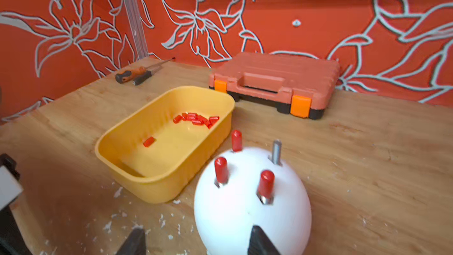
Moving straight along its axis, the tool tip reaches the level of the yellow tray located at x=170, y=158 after 26.2 cm.
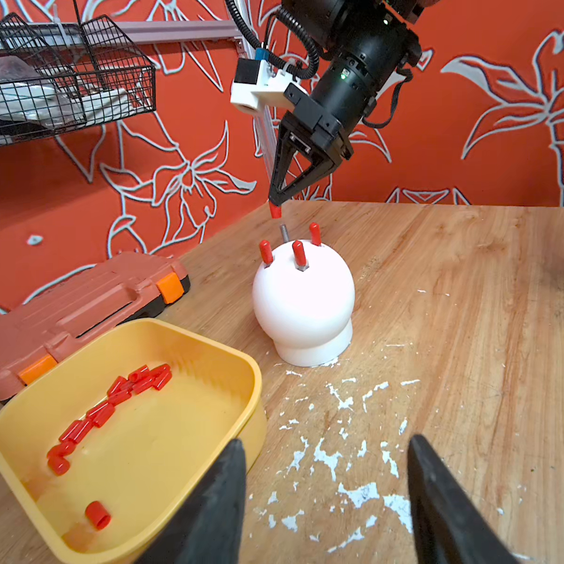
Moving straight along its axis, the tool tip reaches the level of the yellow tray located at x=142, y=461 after 13.0 cm.
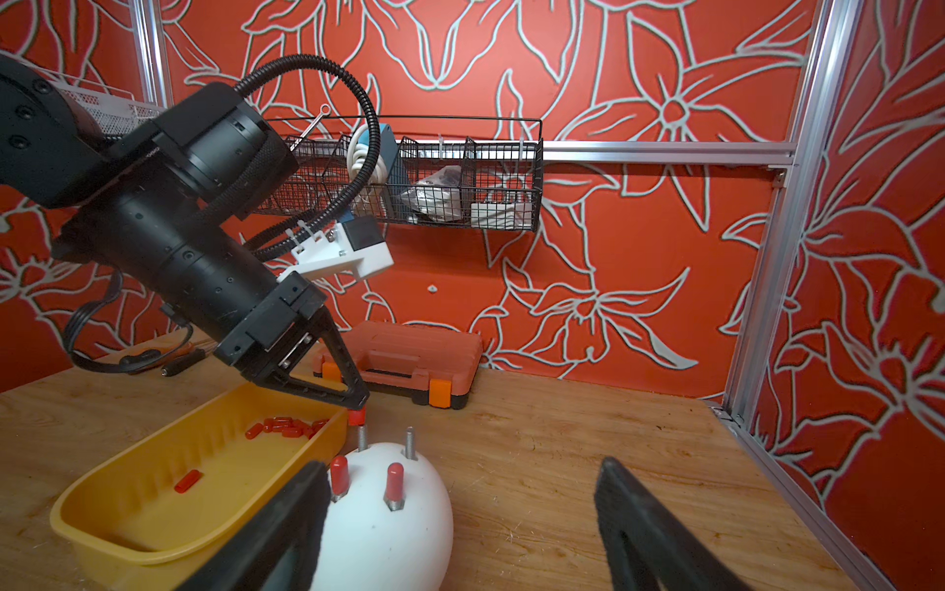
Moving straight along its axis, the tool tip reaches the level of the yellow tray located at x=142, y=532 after 12.0 cm.
